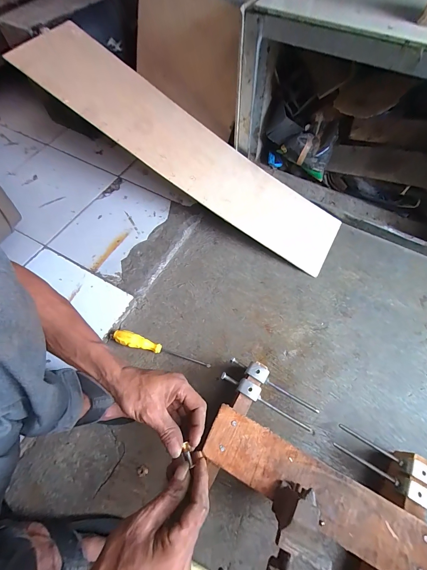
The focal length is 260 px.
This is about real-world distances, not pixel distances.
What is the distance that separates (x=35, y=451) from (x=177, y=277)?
45.0cm

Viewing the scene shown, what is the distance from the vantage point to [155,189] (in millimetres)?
797

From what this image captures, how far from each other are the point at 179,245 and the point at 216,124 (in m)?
0.75

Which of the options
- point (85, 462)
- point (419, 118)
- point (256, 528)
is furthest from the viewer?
point (419, 118)

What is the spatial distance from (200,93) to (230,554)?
1305 millimetres

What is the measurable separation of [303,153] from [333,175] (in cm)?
11.9

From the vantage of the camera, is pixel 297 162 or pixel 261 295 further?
pixel 297 162

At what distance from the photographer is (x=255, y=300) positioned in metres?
0.64

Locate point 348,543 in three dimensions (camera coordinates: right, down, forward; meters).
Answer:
(0.184, 0.351, 0.350)

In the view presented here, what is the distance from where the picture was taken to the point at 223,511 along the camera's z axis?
0.46 metres

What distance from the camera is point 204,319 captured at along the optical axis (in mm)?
628

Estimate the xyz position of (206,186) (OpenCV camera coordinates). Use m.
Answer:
(-0.017, -0.251, 0.672)

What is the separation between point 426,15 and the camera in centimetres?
41.8

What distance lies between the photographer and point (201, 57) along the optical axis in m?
0.81

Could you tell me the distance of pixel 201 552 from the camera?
1.423 feet

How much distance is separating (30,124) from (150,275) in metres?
0.71

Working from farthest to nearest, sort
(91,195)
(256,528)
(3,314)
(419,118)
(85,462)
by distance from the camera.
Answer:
(91,195)
(419,118)
(85,462)
(256,528)
(3,314)

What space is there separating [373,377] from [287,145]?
635 mm

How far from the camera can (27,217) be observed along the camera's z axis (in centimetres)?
75.3

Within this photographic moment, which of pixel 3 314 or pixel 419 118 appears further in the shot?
pixel 419 118

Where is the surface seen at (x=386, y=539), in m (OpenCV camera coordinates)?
(0.236, 0.348, 0.350)

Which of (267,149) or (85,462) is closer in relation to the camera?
(85,462)

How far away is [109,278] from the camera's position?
26.27 inches
